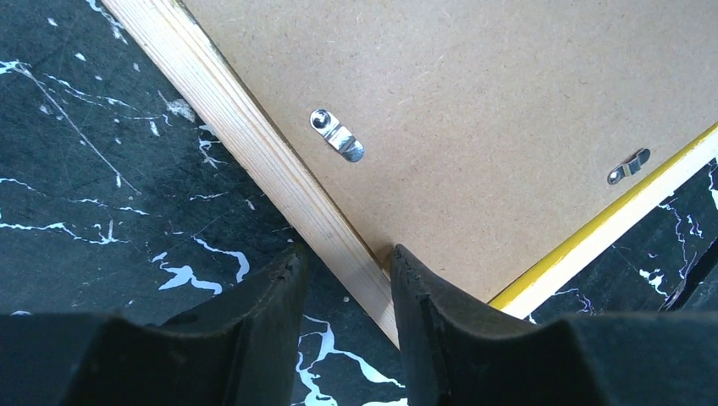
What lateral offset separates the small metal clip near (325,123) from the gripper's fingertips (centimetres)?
left 0.7
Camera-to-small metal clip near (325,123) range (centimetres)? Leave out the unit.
12.8
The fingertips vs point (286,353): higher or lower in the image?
higher
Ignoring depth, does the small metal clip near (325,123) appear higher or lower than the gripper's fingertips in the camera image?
higher
